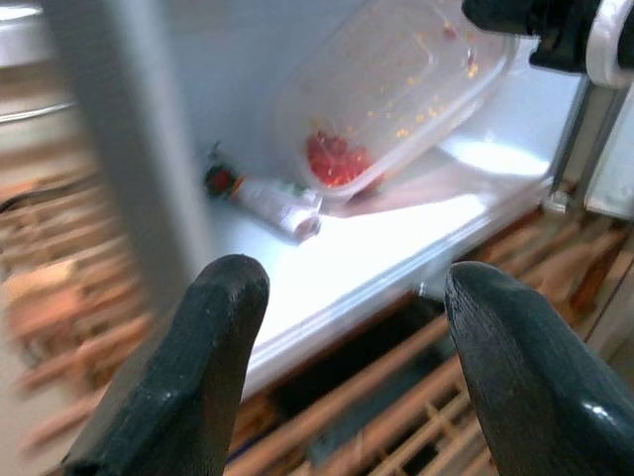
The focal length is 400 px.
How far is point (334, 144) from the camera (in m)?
0.408
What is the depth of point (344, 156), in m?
0.388
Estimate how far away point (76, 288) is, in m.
0.316
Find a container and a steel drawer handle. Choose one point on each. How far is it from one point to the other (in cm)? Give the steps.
Container: pixel (406, 69), depth ~ 47.9 cm
Steel drawer handle: pixel (10, 116), depth ~ 46.5 cm
Offset in the image plane ~ 46.8 cm
Depth offset = 47.9 - 46.5 = 1.4 cm
Total distance = sqrt(offset in the image plane**2 + depth offset**2) = sqrt(46.8**2 + 1.4**2) = 46.8 cm
